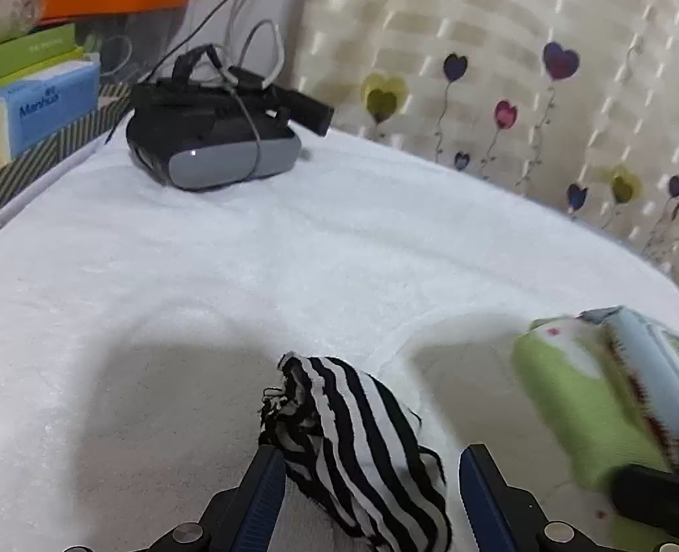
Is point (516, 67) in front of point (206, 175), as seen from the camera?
Nope

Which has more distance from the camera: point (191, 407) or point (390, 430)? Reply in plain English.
I'd go with point (191, 407).

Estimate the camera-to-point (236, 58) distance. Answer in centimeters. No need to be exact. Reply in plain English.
It's roughly 58 centimetres from the lens.

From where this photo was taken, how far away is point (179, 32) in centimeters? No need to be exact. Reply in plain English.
Around 57 centimetres.

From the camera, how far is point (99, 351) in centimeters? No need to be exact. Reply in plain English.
About 17 centimetres from the camera.

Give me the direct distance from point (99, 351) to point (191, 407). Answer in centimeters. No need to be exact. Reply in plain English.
Looks like 6 centimetres.

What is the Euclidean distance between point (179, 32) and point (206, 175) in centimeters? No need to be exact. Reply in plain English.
Straight line: 49 centimetres.

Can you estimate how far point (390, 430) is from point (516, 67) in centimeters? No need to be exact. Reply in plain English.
Best guess: 61 centimetres.

